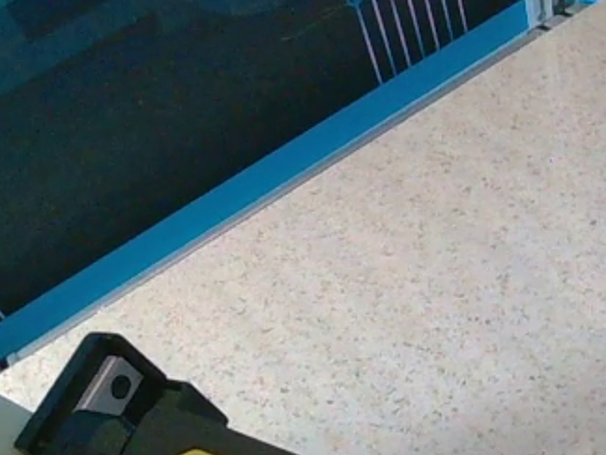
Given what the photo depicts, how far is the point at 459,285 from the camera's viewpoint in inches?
19.97

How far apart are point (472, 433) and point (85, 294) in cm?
38.3

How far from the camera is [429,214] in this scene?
0.573 metres

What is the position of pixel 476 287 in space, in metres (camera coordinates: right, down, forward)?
(0.119, 0.041, 0.501)

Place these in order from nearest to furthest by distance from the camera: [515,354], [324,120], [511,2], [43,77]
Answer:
[515,354] < [43,77] < [324,120] < [511,2]

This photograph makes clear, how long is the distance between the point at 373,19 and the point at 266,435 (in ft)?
1.412

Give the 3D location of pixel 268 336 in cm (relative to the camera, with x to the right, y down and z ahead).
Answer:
(-2.5, 7.9, 53.0)

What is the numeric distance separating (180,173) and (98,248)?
10.4 centimetres

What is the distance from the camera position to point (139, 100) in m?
0.642

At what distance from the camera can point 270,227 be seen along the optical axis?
62.2cm

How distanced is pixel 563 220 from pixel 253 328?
23.7 centimetres

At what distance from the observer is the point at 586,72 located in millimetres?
647

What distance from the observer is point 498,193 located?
56.4 centimetres

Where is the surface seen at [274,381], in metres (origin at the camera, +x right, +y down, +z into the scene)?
(-0.020, 0.105, 0.496)

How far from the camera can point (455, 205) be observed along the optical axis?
0.571 metres

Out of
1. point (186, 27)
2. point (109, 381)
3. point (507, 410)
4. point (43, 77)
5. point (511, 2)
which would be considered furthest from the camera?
point (511, 2)

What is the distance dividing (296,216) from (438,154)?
131 millimetres

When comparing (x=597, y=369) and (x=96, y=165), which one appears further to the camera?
(x=96, y=165)

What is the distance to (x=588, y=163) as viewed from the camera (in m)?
0.557

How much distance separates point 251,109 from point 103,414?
0.556 metres

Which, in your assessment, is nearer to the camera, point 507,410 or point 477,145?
point 507,410

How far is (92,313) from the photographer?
63.3 centimetres

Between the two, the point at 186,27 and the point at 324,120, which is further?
the point at 324,120
